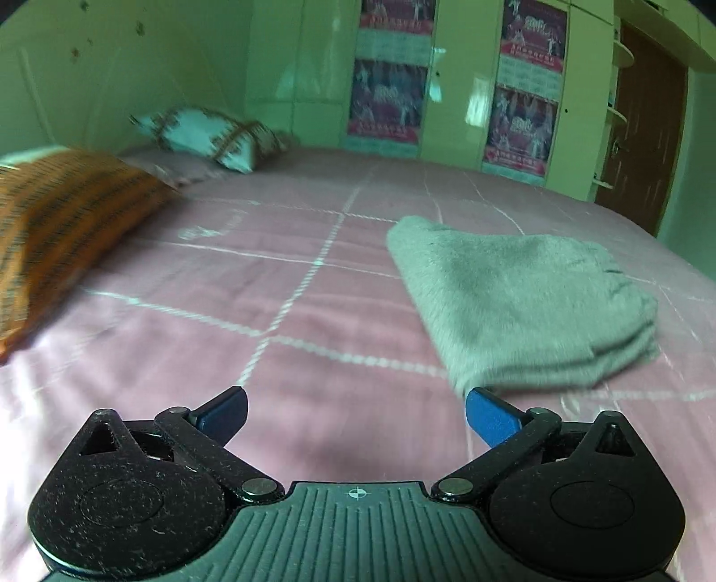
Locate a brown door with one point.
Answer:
(645, 148)

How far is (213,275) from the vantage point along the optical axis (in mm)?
383

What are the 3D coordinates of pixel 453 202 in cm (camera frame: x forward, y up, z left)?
(75.2, 25.8, -22.2)

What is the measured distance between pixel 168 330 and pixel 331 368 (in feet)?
0.542

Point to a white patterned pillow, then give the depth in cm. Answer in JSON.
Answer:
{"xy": [206, 137], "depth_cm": 70.0}

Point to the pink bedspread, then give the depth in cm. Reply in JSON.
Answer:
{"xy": [251, 278], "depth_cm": 38.5}

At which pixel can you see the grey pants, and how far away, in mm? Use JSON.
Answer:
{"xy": [519, 305], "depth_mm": 313}

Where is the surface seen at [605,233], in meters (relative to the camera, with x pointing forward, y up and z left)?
(0.802, 0.235, -0.749)

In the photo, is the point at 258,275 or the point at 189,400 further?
the point at 258,275

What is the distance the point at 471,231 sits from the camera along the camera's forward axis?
1.935 ft

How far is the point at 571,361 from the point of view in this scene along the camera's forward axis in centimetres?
25.6

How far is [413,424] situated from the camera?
230 millimetres

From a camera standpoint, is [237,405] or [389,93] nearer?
[237,405]

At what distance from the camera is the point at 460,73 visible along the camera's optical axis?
1.364m

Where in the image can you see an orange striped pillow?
(58, 224)

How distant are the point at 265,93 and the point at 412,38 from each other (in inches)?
33.29

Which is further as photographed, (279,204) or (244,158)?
(244,158)

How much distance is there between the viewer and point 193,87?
1089 mm

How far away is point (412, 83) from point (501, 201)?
1.057 metres

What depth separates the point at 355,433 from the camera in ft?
0.722

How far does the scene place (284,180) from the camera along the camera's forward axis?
2.531 feet

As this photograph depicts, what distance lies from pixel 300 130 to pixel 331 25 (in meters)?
0.639
